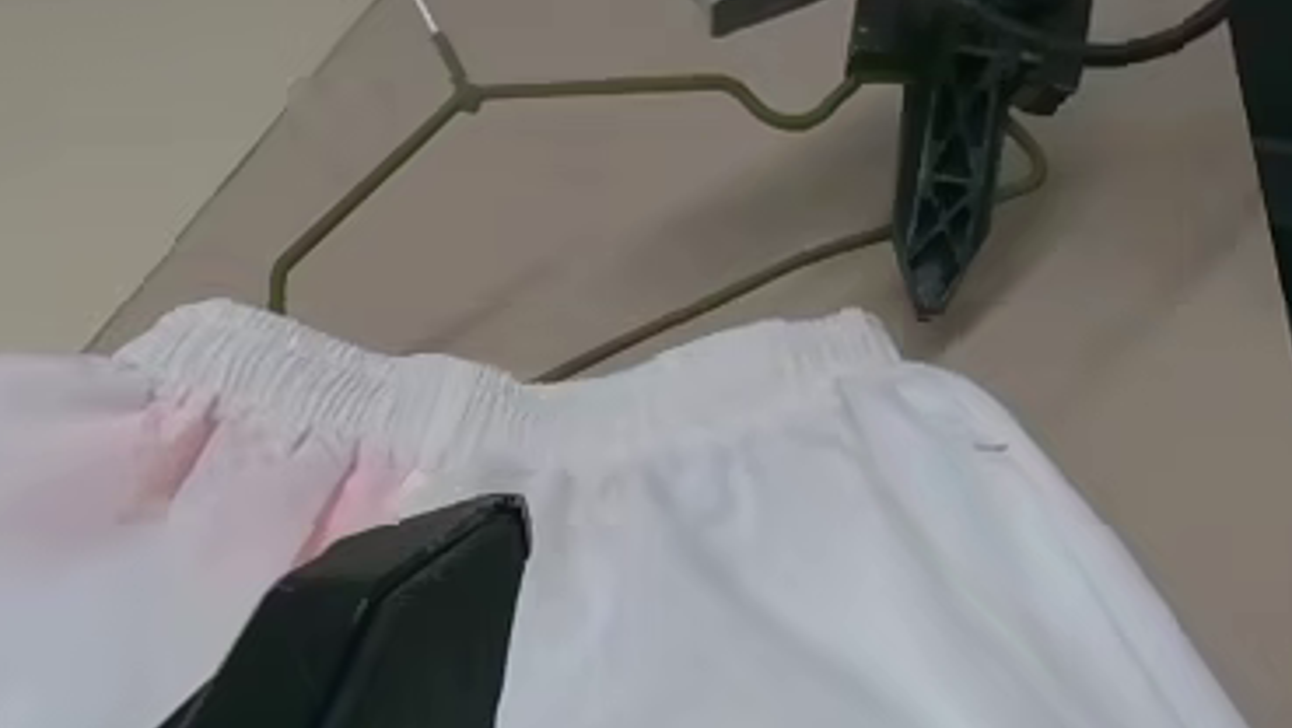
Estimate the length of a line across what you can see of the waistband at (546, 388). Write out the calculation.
Actual size ~ 20.0 cm
Opposite edges: (155, 382), (820, 393)
Size in the image = sqrt((820 - 155)**2 + (393 - 382)**2) = 665 px
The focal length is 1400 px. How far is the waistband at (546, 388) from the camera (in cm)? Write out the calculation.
Depth = focal length * actual size / size in the image = 1400 * 20.0 / 665 = 42.1 cm
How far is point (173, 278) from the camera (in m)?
0.498
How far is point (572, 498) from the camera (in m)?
0.379
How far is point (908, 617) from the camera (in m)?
0.334
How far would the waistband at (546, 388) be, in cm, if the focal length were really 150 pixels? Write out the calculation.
Depth = focal length * actual size / size in the image = 150 * 20.0 / 665 = 4.5 cm
